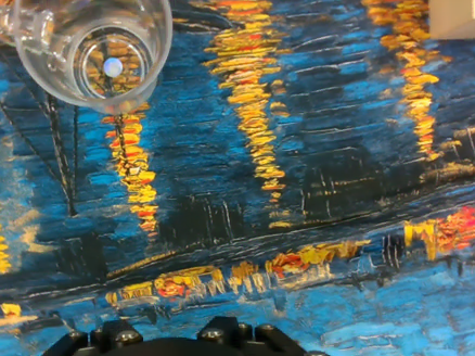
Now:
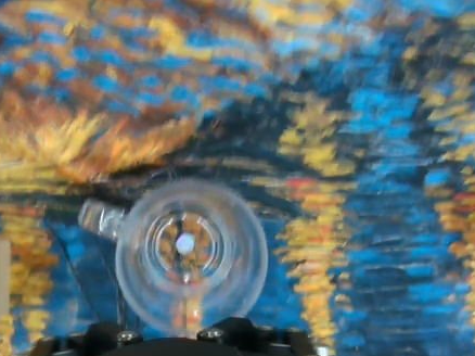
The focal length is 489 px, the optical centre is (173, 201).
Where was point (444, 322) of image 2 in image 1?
[382, 117]
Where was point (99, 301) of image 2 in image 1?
[33, 134]
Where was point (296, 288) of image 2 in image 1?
[230, 99]
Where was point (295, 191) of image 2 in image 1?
[220, 0]
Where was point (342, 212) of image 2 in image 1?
[269, 16]
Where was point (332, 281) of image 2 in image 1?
[266, 89]
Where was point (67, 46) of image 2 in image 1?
out of view
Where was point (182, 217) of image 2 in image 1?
[106, 40]
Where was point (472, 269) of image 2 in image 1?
[406, 61]
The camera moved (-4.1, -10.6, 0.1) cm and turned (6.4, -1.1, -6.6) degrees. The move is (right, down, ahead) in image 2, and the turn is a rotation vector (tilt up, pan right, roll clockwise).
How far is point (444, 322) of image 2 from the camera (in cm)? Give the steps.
In image 1: (382, 117)
Lens distortion: small
Corrected for the turn = (382, 117) rotated by (-6.4, 1.1, 6.6) degrees = (396, 197)
Disparity in y = 197 - 322 = -125 px
Pixels from centre = 197 - 201 = -4 px
Depth = (focal length · move down - pixels from centre · move ahead) / disparity = (489 · (-10.6) - (-4) · 0.1) / (-125) = (-5183.4 - (-0.4)) / (-125) = -5183 / (-125) = 41.5 cm
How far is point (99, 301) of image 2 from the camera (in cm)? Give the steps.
In image 1: (33, 134)
Lens distortion: small
Corrected for the turn = (33, 134) rotated by (-6.4, 1.1, 6.6) degrees = (50, 174)
Disparity in y = 174 - 301 = -127 px
Pixels from centre = 174 - 201 = -27 px
Depth = (focal length · move down - pixels from centre · move ahead) / disparity = (489 · (-10.6) - (-27) · 0.1) / (-127) = (-5183.4 - (-2.7)) / (-127) = -5180.7 / (-127) = 40.8 cm
